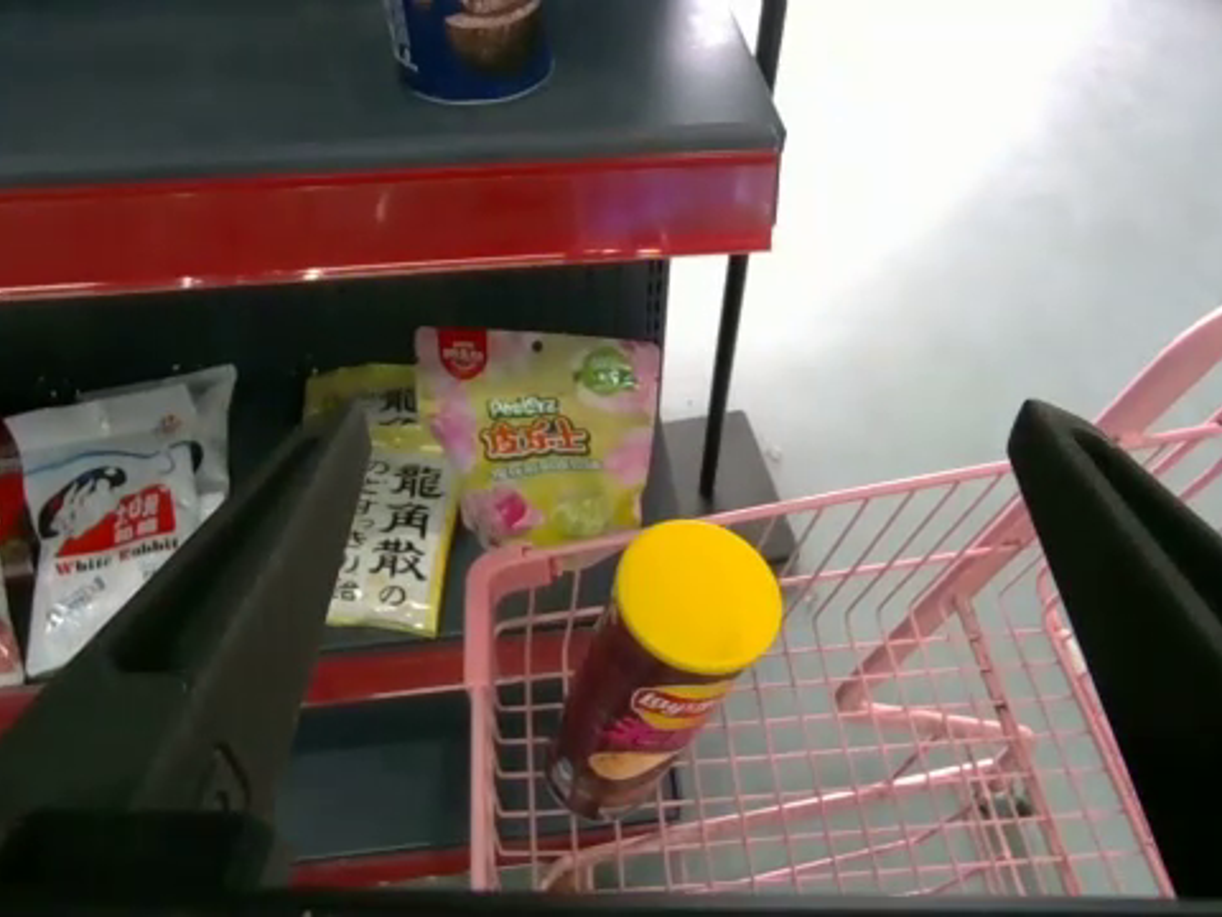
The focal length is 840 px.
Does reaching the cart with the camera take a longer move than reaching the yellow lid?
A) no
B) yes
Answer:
B
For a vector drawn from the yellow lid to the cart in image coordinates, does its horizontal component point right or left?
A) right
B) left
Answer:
A
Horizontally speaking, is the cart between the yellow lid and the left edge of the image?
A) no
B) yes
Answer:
A
